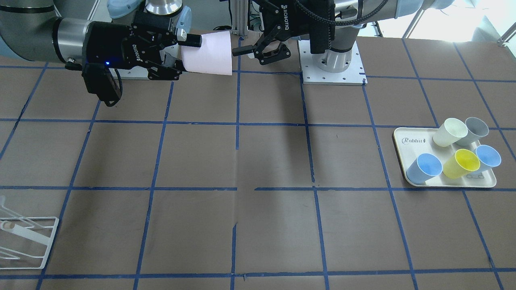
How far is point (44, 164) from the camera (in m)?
0.867
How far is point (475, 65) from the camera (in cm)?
116.4
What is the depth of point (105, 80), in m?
0.434
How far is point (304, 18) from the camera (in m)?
0.450
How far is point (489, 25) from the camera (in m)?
2.430
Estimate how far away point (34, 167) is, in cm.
85.5
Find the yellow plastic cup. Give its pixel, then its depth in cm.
(464, 161), 88.2 cm
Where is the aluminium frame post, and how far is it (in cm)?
(240, 7), 108.7 cm
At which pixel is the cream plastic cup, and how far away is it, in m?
(452, 129), 0.939 m
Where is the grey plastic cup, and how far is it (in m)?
(477, 129), 0.937 m
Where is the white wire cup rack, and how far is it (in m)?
(24, 242), 0.744 m
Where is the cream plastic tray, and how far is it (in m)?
(411, 143), 0.961 m
